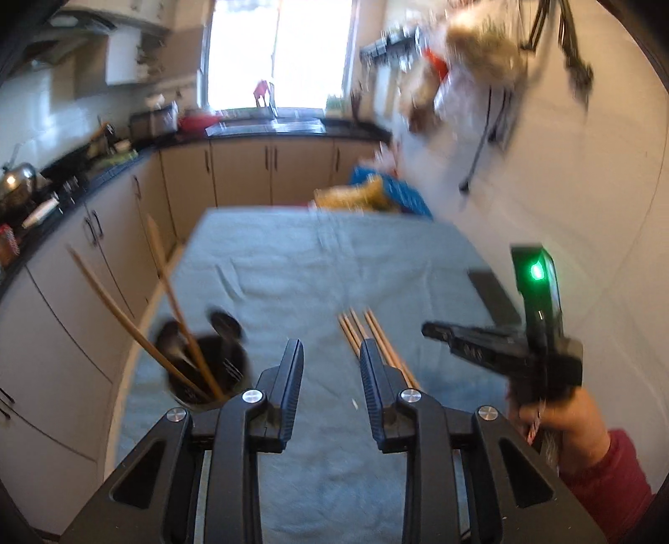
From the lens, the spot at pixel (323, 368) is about 32 centimeters away.
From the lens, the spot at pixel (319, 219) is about 62 centimeters away.
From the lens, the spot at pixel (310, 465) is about 22 centimeters away.
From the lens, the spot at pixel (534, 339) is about 14 centimeters away.
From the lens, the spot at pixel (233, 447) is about 5 centimeters away.
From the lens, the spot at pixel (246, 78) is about 147 centimeters away.
